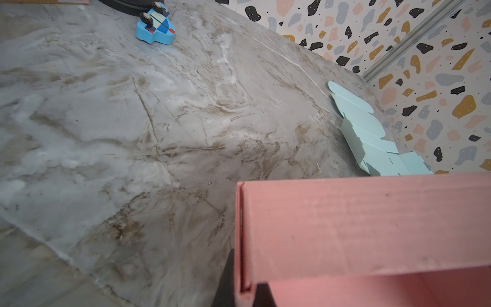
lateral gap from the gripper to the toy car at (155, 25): 0.119 metres to the left.
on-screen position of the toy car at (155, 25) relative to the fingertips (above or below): Above.
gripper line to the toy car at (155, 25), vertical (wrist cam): 0.139 metres up.
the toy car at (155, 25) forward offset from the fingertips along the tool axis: 0.239 metres.
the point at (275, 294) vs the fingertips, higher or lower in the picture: Lower.
